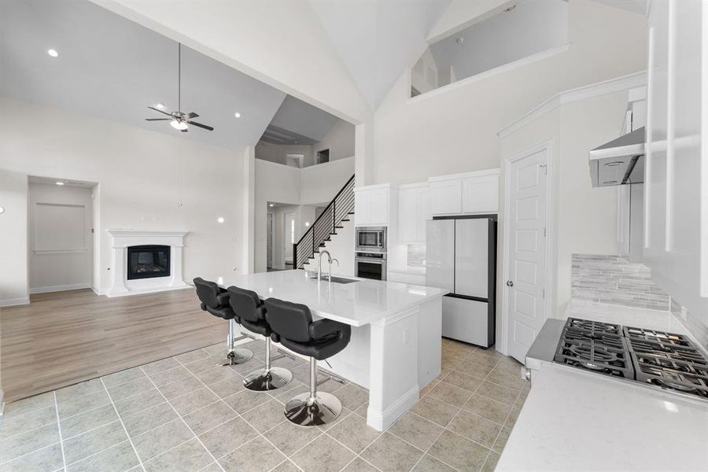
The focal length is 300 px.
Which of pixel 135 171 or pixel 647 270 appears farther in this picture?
pixel 135 171

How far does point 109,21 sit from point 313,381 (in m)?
6.46

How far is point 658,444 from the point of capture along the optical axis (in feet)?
2.58

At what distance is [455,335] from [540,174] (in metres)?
2.33

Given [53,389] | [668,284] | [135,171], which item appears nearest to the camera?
[668,284]

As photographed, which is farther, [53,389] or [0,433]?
[53,389]

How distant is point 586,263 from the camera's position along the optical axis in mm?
2574

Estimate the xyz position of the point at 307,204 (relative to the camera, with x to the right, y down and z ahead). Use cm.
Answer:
(-158, -107, 1016)

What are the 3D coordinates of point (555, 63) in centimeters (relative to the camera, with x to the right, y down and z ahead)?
(283, -242, 413)

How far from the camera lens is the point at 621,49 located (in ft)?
11.9

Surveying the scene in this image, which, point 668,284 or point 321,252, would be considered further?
point 321,252

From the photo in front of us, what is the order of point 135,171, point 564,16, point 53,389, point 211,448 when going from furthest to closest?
1. point 135,171
2. point 564,16
3. point 53,389
4. point 211,448

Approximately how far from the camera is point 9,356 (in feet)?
11.5

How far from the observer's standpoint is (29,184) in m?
6.56

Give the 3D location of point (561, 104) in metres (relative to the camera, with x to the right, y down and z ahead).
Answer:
(1.99, -1.26, 2.83)

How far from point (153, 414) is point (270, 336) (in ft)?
3.61

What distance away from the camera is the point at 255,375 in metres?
3.02

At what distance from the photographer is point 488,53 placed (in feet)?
21.7

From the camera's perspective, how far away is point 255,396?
2701 mm

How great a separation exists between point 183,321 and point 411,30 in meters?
6.36

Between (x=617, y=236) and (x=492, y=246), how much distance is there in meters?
1.91

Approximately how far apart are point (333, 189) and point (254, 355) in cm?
651

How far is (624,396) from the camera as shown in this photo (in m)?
1.01
